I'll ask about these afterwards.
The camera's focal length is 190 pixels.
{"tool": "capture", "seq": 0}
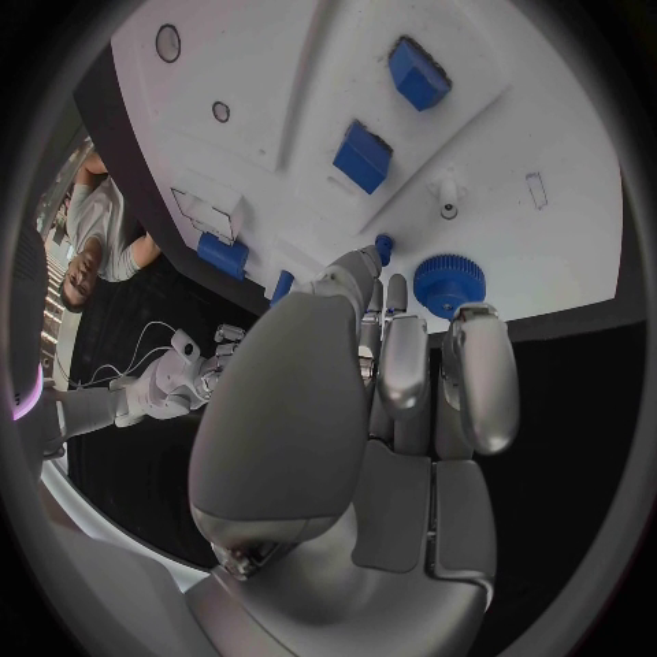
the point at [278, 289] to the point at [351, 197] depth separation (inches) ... 3.7
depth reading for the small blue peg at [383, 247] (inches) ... 4.9
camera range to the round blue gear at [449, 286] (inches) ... 4.6
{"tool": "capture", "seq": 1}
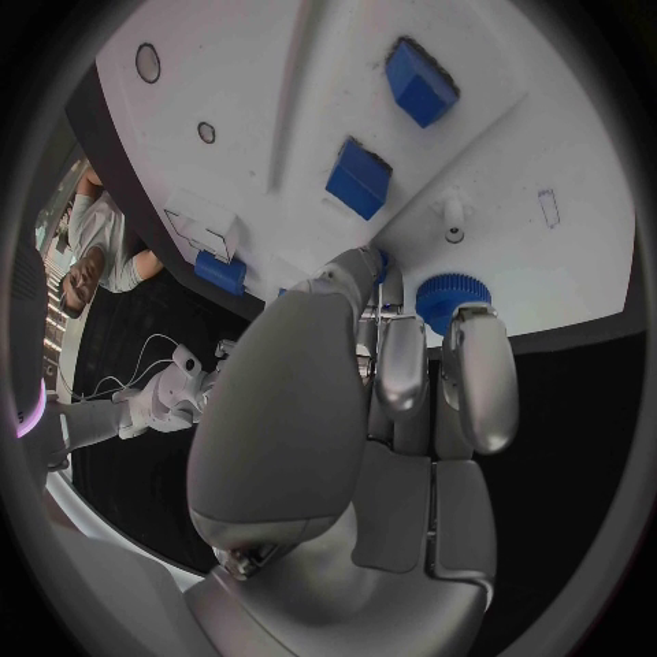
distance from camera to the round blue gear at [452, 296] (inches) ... 4.3
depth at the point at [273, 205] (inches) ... 4.5
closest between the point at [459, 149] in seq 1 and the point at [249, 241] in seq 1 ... point at [459, 149] in seq 1
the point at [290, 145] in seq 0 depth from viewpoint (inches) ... 3.5
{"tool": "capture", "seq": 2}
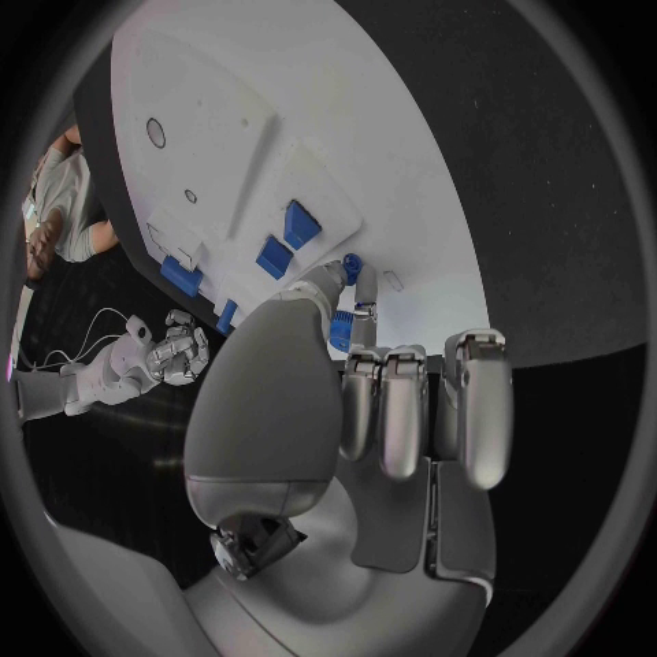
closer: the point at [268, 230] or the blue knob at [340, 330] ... point at [268, 230]
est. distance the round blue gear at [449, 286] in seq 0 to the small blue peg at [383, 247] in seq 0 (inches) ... 2.1
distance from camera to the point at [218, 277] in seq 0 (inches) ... 14.3
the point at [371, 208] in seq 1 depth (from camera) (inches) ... 2.6
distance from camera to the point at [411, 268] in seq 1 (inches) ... 4.8
